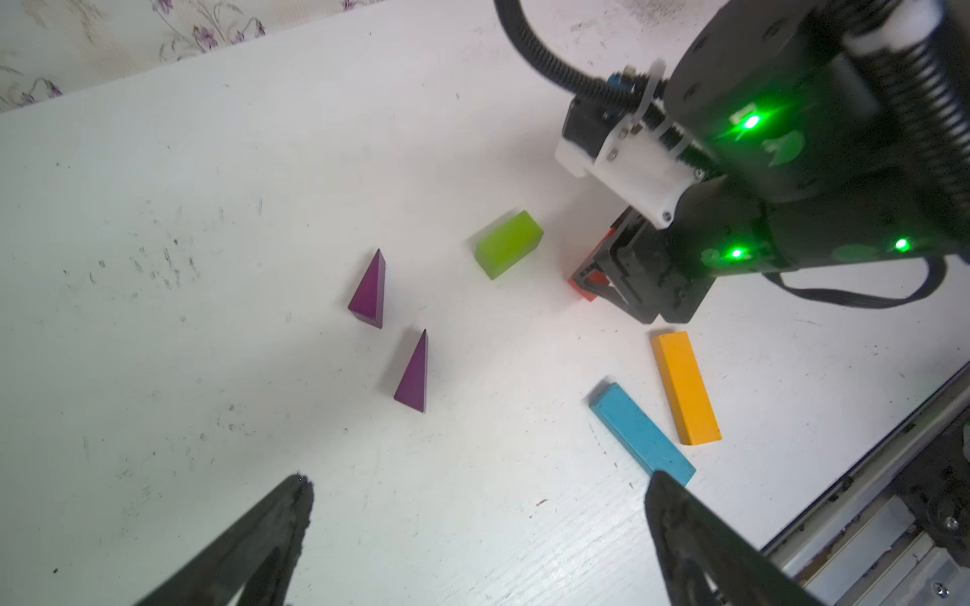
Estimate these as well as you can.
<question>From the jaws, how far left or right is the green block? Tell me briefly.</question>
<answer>29 mm to the right, more or less.</answer>
